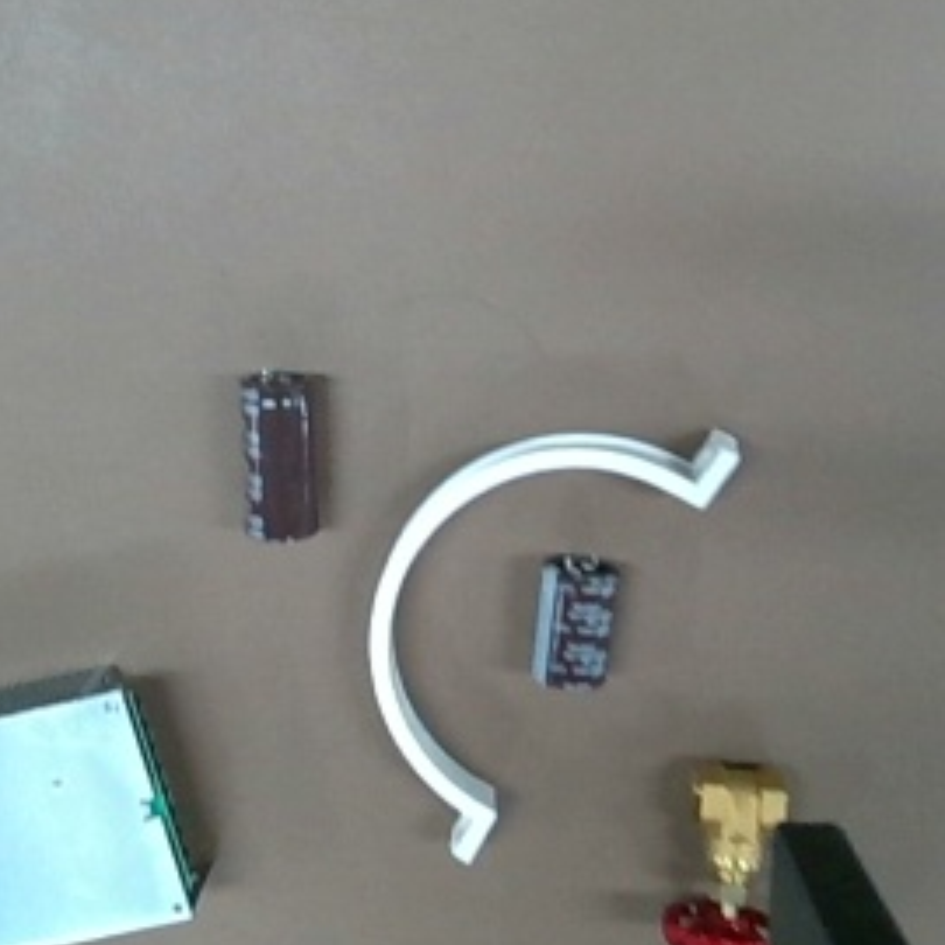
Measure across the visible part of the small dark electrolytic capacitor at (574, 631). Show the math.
True size ≈ 5.0 cm
Edges: (569, 686), (583, 557)
Apparent size = √((583 - 569)² + (686 - 557)²) = 130 px
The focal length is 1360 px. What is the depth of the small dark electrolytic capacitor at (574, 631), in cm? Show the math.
Distance from the camera = focal length × true size / apparent size = 1360 × 5.0 / 130 = 52.3 cm
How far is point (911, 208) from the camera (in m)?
0.515
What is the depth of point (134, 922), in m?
0.535
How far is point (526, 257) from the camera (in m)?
0.523
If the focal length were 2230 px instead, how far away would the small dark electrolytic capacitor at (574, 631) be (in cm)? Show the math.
Distance from the camera = focal length × true size / apparent size = 2230 × 5.0 / 130 = 85.8 cm
